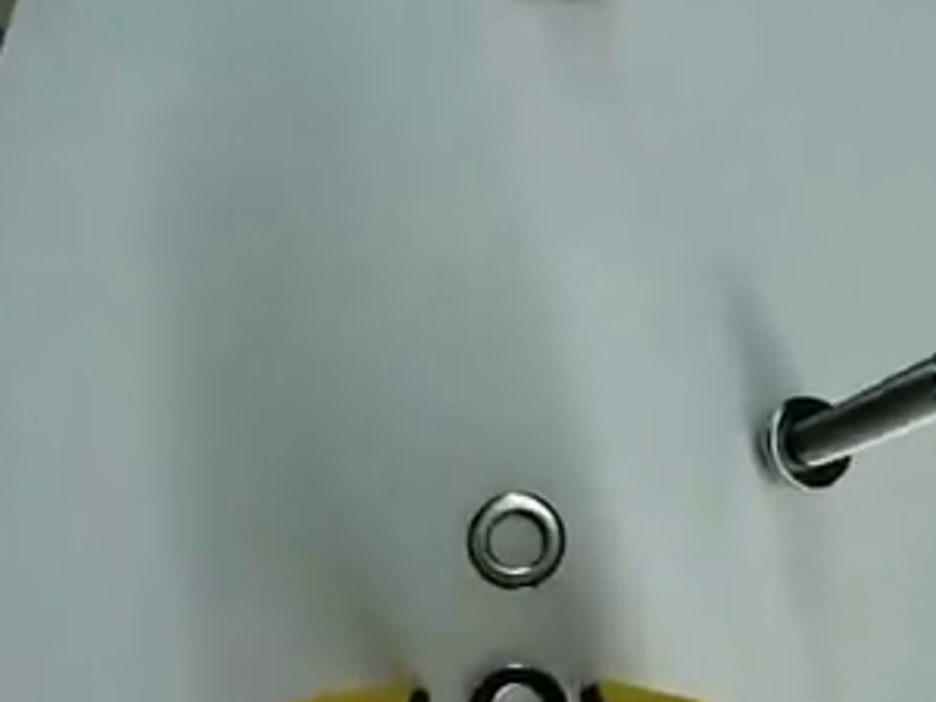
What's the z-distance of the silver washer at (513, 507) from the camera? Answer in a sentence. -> Looking through the camera, the silver washer at (513, 507) is about 5.2 inches away.
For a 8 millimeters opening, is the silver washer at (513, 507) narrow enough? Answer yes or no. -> no
